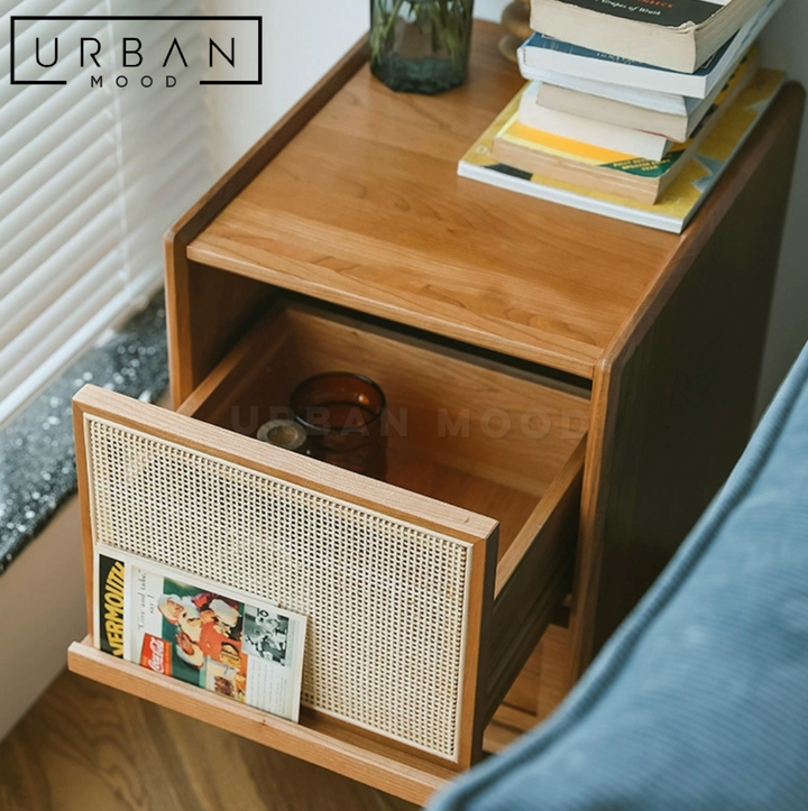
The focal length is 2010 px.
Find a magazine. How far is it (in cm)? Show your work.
Position in the image: (199, 633)
Opposite edges: (95, 583), (302, 680)
Size in the image = √((302 - 95)² + (680 - 583)²) = 229 px
Actual size ≈ 17.6 cm
Depth = focal length × actual size / size in the image = 2010 × 17.6 / 229 = 154.5 cm
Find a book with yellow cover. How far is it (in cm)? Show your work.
Position in the image: (617, 204)
Opposite edges: (460, 175), (745, 139)
Size in the image = √((745 - 460)² + (175 - 139)²) = 287 px
Actual size ≈ 24.3 cm
Depth = focal length × actual size / size in the image = 2010 × 24.3 / 287 = 170.2 cm
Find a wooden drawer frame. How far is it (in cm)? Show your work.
Position in the image: (490, 595)
Opposite edges: (77, 415), (531, 648)
Size in the image = √((531 - 77)² + (648 - 415)²) = 510 px
Actual size ≈ 39.2 cm
Depth = focal length × actual size / size in the image = 2010 × 39.2 / 510 = 154.5 cm
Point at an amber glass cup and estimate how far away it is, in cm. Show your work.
Position in the image: (343, 421)
Opposite edges: (311, 377), (384, 477)
Size in the image = √((384 - 311)² + (477 - 377)²) = 124 px
Actual size ≈ 10.6 cm
Depth = focal length × actual size / size in the image = 2010 × 10.6 / 124 = 171.8 cm
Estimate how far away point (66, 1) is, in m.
1.862
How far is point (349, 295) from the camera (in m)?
1.601
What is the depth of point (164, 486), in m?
1.511
